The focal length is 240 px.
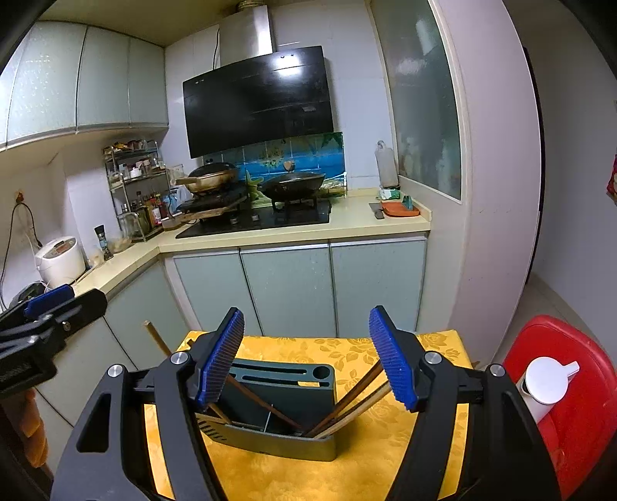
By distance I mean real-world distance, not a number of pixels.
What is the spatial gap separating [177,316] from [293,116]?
122.2cm

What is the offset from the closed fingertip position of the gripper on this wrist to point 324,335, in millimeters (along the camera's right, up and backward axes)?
(86, -358, -954)

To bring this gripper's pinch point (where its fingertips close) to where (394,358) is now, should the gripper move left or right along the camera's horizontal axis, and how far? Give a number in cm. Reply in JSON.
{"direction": "right", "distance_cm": 3.4}

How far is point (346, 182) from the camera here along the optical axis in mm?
1336

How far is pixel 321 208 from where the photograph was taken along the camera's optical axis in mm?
1128

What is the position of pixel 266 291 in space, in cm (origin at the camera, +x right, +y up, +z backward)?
(-17.5, -16.5, -101.4)

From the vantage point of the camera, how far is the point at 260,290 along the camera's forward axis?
1018mm

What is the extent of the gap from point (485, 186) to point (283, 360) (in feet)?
2.153

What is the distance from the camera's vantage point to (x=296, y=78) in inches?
39.20

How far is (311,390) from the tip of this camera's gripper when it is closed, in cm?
14.0

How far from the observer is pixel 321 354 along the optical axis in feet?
1.507

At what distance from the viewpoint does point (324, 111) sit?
3.488 ft

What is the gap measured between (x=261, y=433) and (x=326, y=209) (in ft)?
3.311

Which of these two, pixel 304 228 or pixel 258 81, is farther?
pixel 258 81

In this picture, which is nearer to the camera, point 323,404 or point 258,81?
point 323,404

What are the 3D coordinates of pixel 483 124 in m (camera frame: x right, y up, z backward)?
(0.455, 0.331, -0.413)

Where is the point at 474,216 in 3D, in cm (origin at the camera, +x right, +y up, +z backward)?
(45.1, 10.0, -51.6)

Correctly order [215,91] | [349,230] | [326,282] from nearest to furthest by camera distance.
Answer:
[349,230] → [326,282] → [215,91]

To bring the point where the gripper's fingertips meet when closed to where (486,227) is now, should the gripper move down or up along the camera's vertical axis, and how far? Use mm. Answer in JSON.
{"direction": "up", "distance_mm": 109}

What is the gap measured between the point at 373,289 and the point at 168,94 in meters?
1.779

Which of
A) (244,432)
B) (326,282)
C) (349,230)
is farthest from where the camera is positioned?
(326,282)

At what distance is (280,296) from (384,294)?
0.447 meters

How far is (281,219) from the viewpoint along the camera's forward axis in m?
1.039

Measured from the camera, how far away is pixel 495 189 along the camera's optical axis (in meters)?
0.475

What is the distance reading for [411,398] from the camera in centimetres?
6.2

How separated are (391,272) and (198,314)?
97.2cm

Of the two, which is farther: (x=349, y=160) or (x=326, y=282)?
(x=349, y=160)
